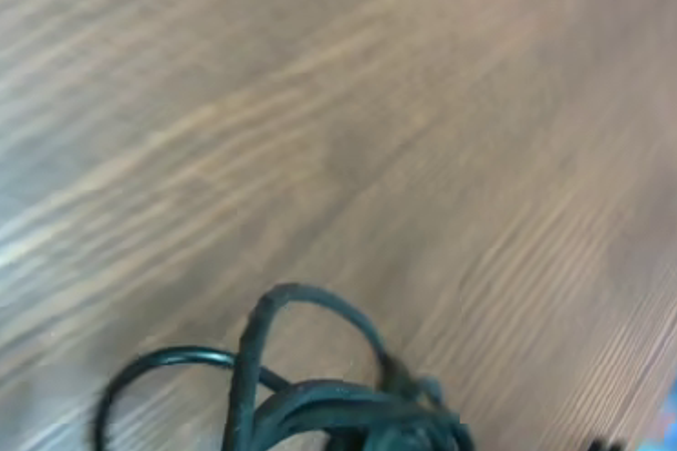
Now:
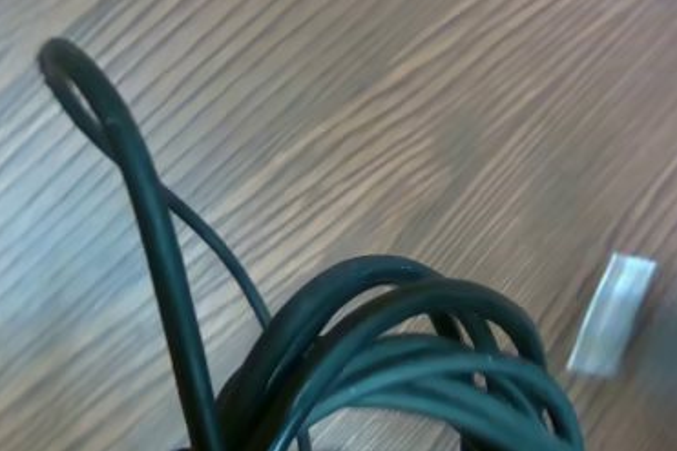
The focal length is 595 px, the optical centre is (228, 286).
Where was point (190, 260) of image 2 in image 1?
[28, 249]
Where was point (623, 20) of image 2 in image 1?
[504, 65]
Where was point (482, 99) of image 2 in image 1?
[377, 115]
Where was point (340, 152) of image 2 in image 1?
[228, 143]
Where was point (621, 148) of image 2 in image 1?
[484, 192]
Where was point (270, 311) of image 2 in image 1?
[122, 325]
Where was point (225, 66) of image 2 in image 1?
[107, 5]
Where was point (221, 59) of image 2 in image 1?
out of view
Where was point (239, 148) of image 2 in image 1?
[111, 115]
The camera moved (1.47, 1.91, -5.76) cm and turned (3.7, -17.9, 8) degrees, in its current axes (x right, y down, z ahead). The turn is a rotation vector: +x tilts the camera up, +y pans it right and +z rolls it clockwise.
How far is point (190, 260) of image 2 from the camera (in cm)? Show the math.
Match in image 1: (28, 249)
Lens distortion: small
With the camera's turn undone = (28, 249) rotated by (-3.7, 17.9, -8) degrees = (220, 303)
Disparity in y = 303 − 260 = 43 px
Pixels from centre = 303 − 286 = 17 px
Depth = (focal length × move down − pixels from centre × move ahead) / disparity = (595 × 1.91 − 17 × (-5.76)) / 43 = (1136.45 − (-97.92)) / 43 = 1234.37 / 43 = 28.7 cm
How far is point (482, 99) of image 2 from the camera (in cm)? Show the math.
Match in image 1: (377, 115)
Lens distortion: small
With the camera's turn undone = (377, 115) rotated by (-3.7, 17.9, -8) degrees = (566, 101)
Disparity in x = 566 − 482 = 84 px
Pixels from centre = 566 − 228 = 338 px
Depth = (focal length × move right − pixels from centre × move ahead) / disparity = (595 × 1.47 − 338 × (-5.76)) / 84 = (874.65 − (-1946.88)) / 84 = 2821.53 / 84 = 33.6 cm
